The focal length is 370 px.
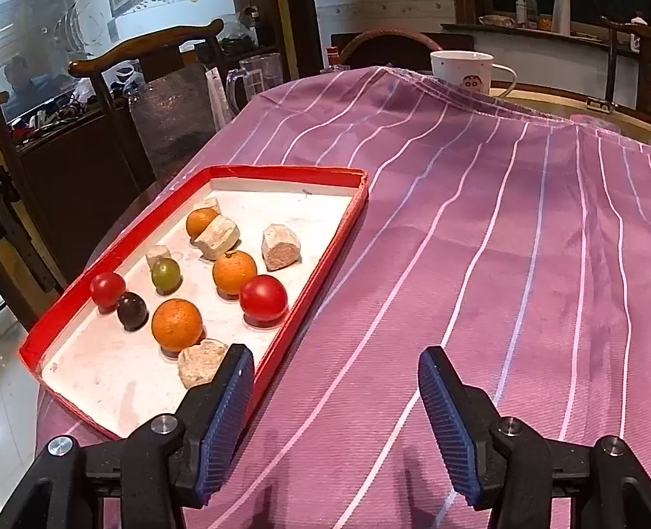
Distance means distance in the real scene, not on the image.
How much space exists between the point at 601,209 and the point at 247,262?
12.51 inches

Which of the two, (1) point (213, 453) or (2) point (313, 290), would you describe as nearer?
(1) point (213, 453)

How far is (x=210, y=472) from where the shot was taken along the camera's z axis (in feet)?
0.23

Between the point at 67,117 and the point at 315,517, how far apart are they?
1.35 meters

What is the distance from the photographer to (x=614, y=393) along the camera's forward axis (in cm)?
15.9

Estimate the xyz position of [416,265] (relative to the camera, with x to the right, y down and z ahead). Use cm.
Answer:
(6.7, 0.1, 27.1)

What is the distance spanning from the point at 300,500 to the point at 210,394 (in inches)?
4.11

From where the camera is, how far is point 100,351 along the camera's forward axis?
24.5cm

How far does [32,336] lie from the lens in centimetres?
23.1

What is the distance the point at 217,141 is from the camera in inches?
19.55

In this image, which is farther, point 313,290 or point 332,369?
point 313,290

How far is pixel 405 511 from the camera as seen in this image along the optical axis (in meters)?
0.14

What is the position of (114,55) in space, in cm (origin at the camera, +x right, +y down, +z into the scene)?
(-46.1, -44.9, 61.3)

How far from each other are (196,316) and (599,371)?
0.26 metres

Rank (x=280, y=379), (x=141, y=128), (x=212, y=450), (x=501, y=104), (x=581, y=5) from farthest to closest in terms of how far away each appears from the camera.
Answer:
(x=581, y=5), (x=141, y=128), (x=501, y=104), (x=280, y=379), (x=212, y=450)

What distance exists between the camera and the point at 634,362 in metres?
0.17

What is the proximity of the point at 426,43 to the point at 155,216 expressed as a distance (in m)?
1.62

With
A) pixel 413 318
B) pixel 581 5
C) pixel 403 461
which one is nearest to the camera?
pixel 403 461

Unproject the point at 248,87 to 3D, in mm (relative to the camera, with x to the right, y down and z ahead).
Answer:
(-150, -340, 644)

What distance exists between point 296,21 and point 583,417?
193.9 centimetres

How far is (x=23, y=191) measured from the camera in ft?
2.89

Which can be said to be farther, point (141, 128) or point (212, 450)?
point (141, 128)

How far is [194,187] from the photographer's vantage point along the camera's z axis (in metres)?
0.40
